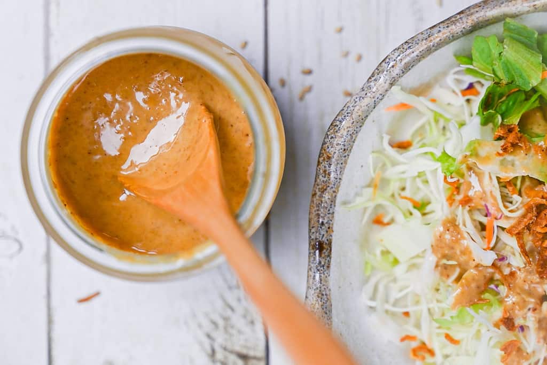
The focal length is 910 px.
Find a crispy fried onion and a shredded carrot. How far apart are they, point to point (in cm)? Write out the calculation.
Crispy fried onion: pixel (510, 138), depth ≈ 27.6 cm
Shredded carrot: pixel (403, 106), depth ≈ 29.5 cm
Gap in the image plane ≈ 3.2 cm
Depth gap = 29.5 - 27.6 = 1.9 cm
Straight-line distance = √(gap in the image plane² + depth gap²) = √(3.2² + 1.9²) = 3.7 cm
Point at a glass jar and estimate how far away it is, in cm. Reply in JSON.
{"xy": [187, 51], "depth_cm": 26.9}
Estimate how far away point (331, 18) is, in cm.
30.9
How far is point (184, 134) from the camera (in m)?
0.275
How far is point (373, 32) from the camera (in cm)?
31.0
